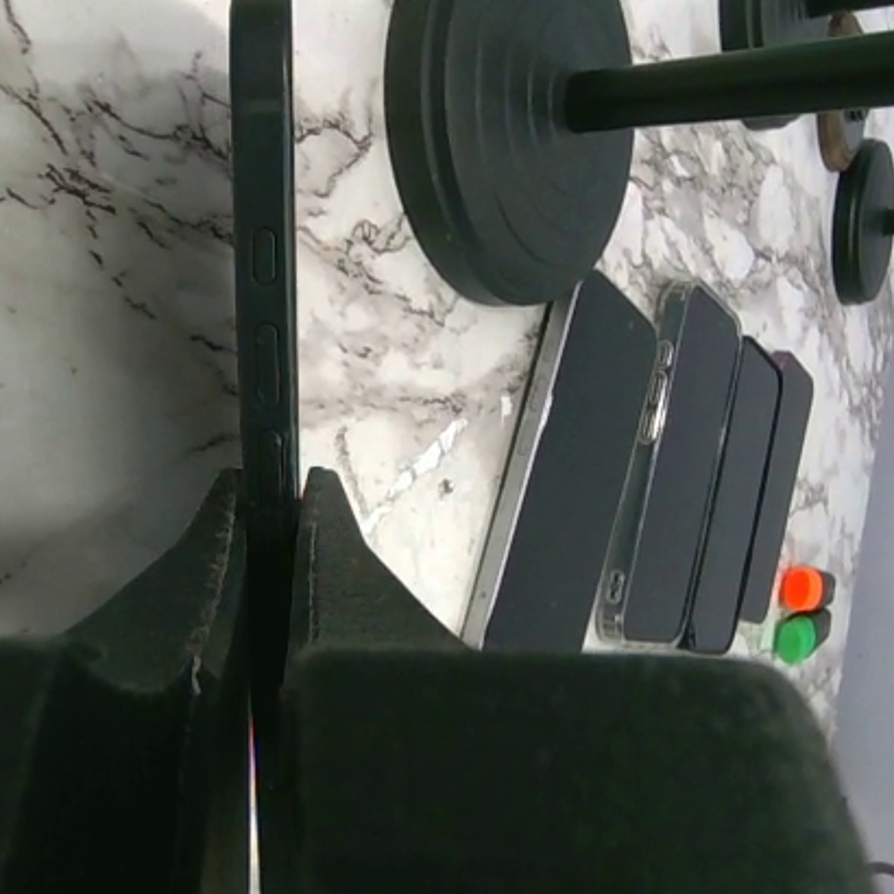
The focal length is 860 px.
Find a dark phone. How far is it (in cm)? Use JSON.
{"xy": [799, 391], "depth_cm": 47.7}
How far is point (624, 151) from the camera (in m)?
0.268
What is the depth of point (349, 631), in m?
0.079
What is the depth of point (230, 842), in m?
0.080
